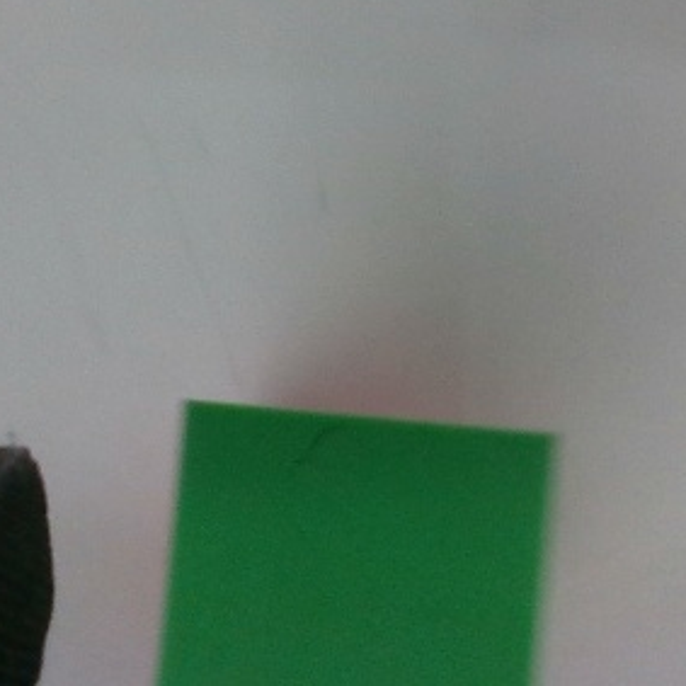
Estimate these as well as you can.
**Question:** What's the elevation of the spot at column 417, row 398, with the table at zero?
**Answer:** It's 0 mm up.

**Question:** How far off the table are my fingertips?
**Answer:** I'd estimate 110 mm.

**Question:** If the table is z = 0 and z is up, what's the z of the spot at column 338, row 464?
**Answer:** Its height is 100 mm.

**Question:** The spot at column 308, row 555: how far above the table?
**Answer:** Its height is 100 mm.

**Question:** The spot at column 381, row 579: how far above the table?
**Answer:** It's 100 mm up.

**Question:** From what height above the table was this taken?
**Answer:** It's 232 mm up.

